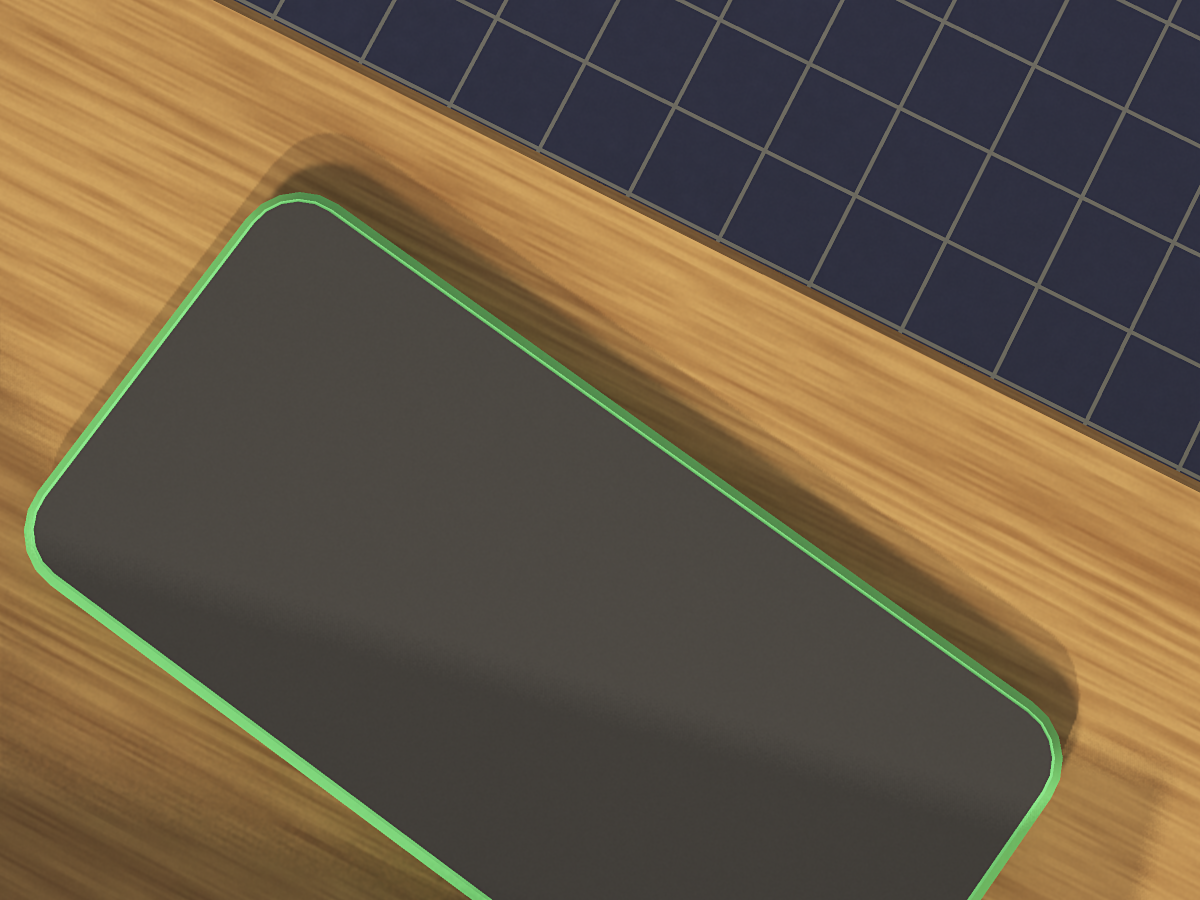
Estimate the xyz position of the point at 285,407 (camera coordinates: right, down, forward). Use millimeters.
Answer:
(-50, -7, 331)

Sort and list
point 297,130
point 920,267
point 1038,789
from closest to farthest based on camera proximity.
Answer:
point 1038,789 → point 297,130 → point 920,267

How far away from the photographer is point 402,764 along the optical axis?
323 millimetres

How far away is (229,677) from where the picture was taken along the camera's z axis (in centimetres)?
32.5

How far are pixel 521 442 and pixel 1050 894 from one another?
4.32 inches

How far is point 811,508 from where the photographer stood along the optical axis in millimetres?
336

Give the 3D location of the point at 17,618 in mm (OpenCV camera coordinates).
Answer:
(-94, 27, 335)

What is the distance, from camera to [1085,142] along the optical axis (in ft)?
3.677

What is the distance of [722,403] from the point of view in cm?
33.9

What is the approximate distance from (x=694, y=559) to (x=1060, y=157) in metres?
0.844

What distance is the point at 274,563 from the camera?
0.328 meters

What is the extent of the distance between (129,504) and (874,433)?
0.392ft

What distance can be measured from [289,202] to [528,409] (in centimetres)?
5.1

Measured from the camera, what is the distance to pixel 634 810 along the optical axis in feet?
1.057

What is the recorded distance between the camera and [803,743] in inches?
12.73

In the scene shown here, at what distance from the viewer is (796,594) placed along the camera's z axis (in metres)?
0.326

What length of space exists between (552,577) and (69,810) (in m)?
0.085

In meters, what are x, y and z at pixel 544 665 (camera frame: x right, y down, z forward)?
(-0.009, 0.034, 0.325)

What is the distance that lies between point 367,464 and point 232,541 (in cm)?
2.4

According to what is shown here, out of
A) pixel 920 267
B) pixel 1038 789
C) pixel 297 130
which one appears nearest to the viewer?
pixel 1038 789

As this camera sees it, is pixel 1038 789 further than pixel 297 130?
No

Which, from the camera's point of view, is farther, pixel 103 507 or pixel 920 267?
pixel 920 267
